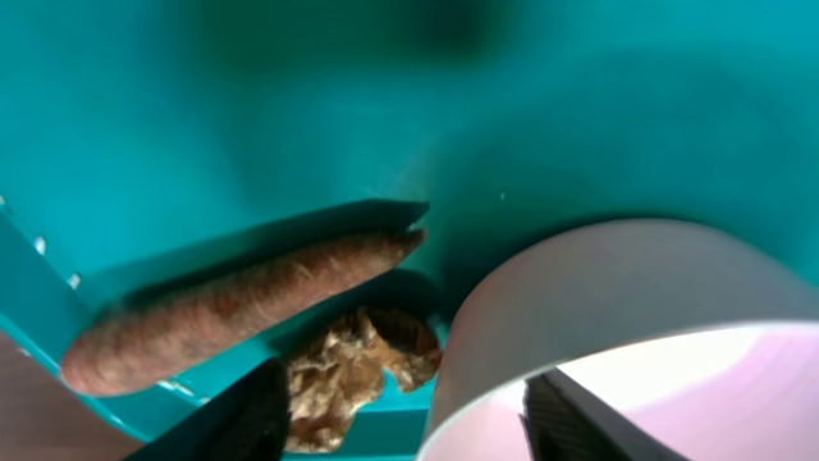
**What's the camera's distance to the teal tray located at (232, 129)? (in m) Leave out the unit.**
0.103

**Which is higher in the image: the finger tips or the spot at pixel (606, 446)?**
the finger tips

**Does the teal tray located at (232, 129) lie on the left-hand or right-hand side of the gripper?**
left

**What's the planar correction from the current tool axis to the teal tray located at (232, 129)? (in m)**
0.043 to the left, then 0.051 up

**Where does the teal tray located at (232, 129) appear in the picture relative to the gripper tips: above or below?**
above

